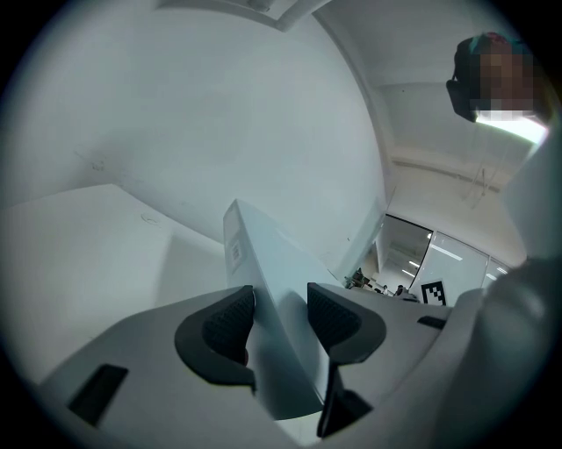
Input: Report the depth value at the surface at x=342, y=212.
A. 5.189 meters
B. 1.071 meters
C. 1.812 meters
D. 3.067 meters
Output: B.
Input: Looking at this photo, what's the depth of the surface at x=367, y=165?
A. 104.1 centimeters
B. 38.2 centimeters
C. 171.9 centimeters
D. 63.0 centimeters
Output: A.
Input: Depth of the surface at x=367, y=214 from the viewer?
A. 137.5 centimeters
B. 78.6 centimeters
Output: A.
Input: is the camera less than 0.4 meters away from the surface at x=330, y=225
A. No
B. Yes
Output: A.
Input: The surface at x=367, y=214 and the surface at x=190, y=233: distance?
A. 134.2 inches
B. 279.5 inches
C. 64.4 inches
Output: C.
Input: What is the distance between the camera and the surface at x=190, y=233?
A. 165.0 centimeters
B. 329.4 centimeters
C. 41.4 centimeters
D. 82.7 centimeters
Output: C.
